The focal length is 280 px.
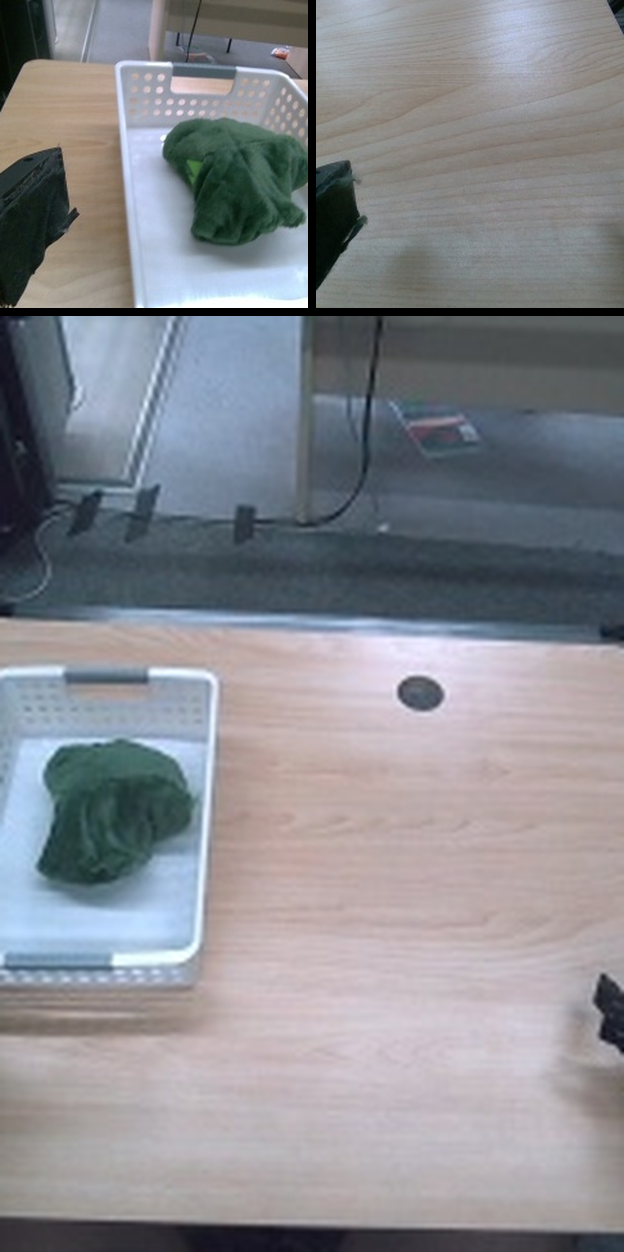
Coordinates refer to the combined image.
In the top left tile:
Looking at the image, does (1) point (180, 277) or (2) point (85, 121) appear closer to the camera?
(1) point (180, 277)

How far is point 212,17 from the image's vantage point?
1421 mm

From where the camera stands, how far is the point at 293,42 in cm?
153.0

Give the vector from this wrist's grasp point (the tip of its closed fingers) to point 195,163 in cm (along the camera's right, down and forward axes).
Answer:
(2.2, 0.2, 15.1)

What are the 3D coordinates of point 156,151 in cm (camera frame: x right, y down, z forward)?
(0.3, -0.2, 32.7)

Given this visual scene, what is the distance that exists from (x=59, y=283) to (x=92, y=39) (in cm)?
213.8

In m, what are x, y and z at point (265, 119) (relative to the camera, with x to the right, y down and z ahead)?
(0.151, -0.046, 0.367)

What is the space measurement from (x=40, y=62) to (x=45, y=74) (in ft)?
0.13

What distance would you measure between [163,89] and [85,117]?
10.8cm

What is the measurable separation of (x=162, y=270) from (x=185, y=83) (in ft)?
0.96

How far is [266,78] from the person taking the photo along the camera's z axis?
1.103ft

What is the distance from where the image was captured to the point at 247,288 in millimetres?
223

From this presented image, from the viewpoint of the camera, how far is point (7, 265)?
2.50 inches

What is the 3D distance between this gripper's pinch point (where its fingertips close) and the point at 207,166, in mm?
134

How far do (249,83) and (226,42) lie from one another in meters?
2.21

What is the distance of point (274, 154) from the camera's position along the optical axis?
0.24 m

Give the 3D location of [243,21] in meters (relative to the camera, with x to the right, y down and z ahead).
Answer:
(0.473, -0.703, 1.436)

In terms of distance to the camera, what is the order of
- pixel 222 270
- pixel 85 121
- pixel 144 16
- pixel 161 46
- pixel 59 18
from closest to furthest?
pixel 222 270 → pixel 85 121 → pixel 161 46 → pixel 59 18 → pixel 144 16

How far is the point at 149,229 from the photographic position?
25.5 cm

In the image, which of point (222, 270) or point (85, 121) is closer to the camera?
point (222, 270)

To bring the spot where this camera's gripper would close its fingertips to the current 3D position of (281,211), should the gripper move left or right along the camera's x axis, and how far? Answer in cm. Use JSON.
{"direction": "right", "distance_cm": 8.3}

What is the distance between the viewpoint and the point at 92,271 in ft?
0.74

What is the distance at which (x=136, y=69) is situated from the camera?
308 millimetres

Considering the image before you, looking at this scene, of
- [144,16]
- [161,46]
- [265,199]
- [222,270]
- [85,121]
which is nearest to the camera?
[265,199]

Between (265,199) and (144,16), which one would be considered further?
(144,16)

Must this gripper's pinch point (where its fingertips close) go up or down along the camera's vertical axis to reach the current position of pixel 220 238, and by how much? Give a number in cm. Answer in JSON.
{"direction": "down", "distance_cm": 6.3}

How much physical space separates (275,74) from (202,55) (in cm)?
185.5
